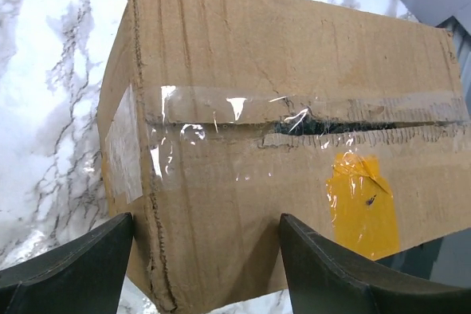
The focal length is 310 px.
With the camera turning leftward, would whatever is at the centre of the current view leave the shot earlier or later than the yellow sticker at (360,195)?
a) later
b) earlier
=> a
The yellow sticker at (360,195) sits toward which compass direction, west or east, if this photo was taken with the camera level and looking south?
a) east
b) west
=> b
